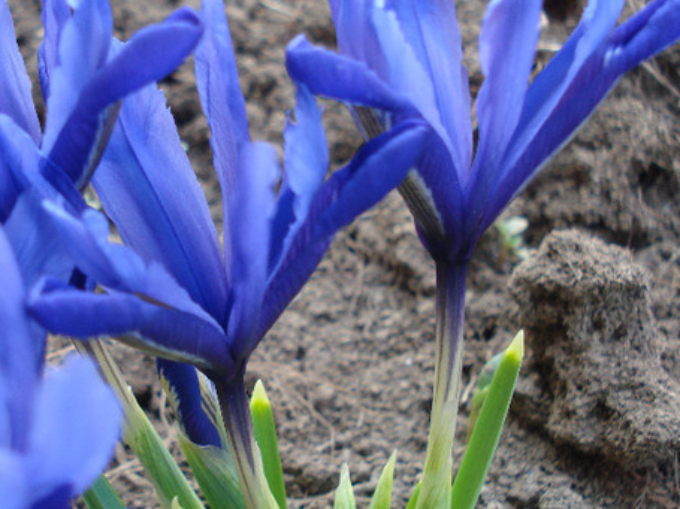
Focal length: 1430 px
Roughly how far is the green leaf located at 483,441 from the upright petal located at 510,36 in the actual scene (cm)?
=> Approximately 6.2cm
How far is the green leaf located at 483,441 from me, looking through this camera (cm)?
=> Approximately 20.4cm
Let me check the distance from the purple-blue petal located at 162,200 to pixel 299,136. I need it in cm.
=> Approximately 2.3cm
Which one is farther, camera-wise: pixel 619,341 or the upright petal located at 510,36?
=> Pixel 619,341
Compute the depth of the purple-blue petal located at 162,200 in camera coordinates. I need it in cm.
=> Approximately 17.5cm
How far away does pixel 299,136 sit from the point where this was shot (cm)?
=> Approximately 16.1cm
